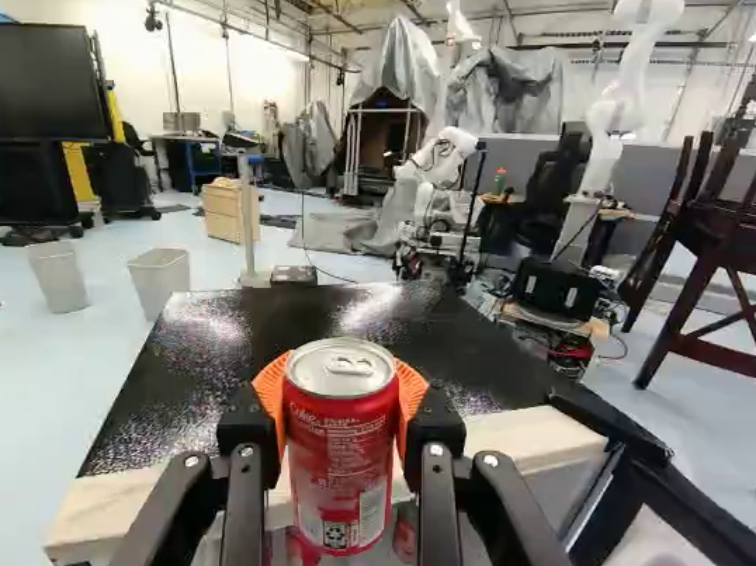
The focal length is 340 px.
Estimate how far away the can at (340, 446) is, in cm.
17.3
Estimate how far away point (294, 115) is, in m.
8.571
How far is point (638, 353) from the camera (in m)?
1.987
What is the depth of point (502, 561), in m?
0.103
